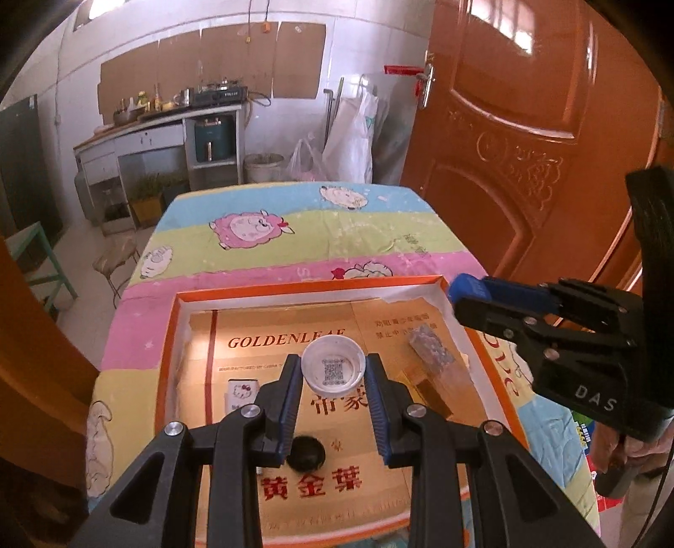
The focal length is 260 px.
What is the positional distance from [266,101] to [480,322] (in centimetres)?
196.1

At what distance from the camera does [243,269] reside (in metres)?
0.307

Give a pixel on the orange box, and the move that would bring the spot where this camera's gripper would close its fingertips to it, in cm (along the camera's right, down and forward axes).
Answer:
[167,358], offset (-14.5, 2.1, 5.5)

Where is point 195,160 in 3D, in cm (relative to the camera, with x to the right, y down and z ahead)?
(-86.9, -83.7, 128.6)

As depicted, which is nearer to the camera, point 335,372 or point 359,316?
point 335,372

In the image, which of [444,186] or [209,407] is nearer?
[209,407]

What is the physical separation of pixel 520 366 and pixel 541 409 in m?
0.062

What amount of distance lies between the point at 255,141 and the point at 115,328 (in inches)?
71.64

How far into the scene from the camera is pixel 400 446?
6.7 centimetres

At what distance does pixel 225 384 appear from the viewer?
7.87 inches

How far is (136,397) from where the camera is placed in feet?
0.565

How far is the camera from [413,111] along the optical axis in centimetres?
116.8

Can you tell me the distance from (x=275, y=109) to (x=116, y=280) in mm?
1537

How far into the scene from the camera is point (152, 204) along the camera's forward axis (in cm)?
131.4

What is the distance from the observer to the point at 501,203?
1.786ft

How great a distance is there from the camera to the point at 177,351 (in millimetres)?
205

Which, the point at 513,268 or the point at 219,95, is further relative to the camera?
the point at 219,95

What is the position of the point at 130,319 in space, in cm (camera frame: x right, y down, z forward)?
(-23.5, 2.9, 22.8)
